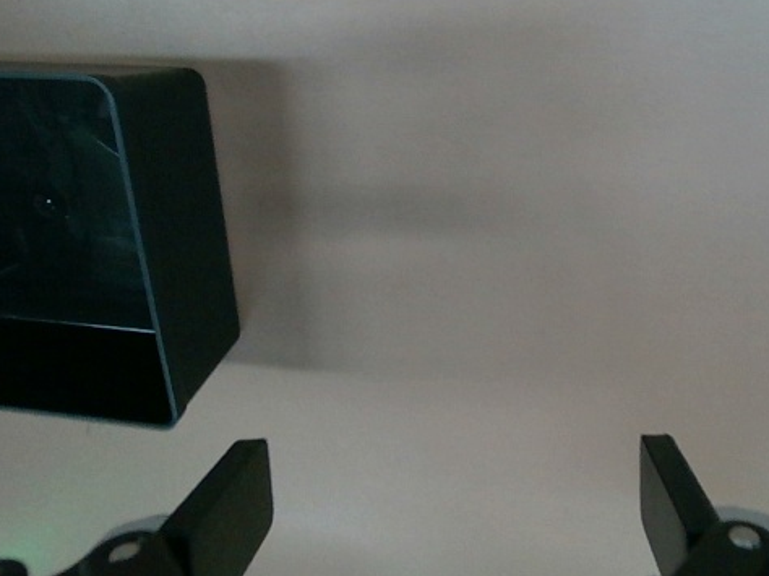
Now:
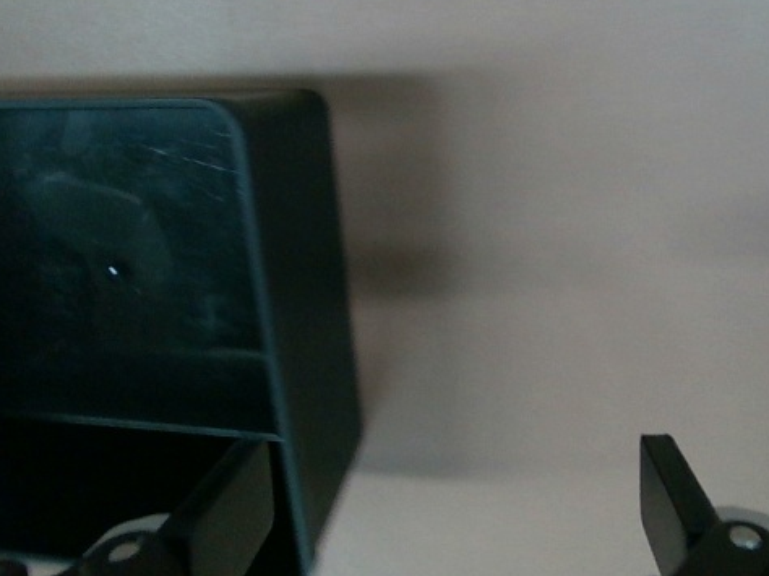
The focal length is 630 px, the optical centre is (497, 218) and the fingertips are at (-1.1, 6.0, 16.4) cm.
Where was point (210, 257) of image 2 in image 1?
[119, 191]
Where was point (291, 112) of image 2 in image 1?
[163, 86]
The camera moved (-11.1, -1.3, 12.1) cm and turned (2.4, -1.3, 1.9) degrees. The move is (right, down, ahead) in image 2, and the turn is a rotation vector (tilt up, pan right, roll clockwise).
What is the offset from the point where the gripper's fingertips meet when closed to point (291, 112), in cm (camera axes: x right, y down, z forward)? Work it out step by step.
In image 1: (163, 86)
Lens distortion: small
Without the rotation = (163, 86) rotated by (-2.4, 1.3, -1.9) degrees = (180, 125)
Shift in x = 180 - 291 = -111 px
Pixels from centre = 180 - 497 = -317 px
Depth = (focal length * move right - pixels from centre * move ahead) / shift = (630 * (-11.1) - (-317) * 12.1) / (-111) = (-6993 - (-3835.7)) / (-111) = -3157.3 / (-111) = 28.4 cm
Right of the camera = (x - centre x) * depth / focal length = (291 - 497) * 28.4 / 630 = -9.3 cm
Down from the camera = (y - centre y) * depth / focal length = (112 - 218) * 28.4 / 630 = -4.8 cm
From the fingertips = (right, down, depth) - fingertips = (-9.3, -4.8, 28.4) - (-1.1, 6.0, 16.4) = (-8.2, -10.8, 12.0) cm
Would the fingertips close on that exact spot? no
